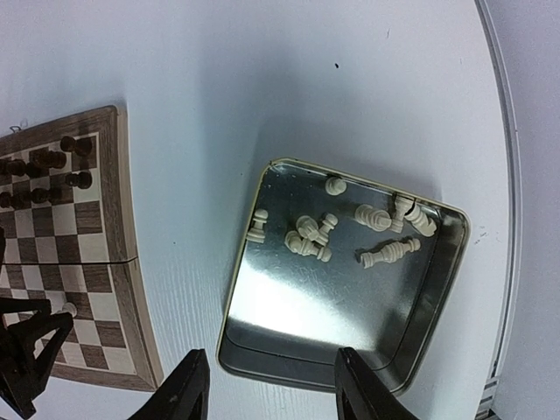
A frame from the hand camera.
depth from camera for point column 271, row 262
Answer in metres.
Estimated at 0.271 metres.
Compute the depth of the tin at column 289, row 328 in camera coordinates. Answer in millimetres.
Roughly 277 millimetres from the viewpoint.
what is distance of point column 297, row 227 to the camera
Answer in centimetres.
It's 26.2 centimetres away.
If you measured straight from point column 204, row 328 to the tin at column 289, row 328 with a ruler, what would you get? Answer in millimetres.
They're about 84 millimetres apart.
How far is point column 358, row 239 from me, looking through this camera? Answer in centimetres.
It's about 27.0 centimetres away.
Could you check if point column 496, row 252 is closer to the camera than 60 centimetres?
yes
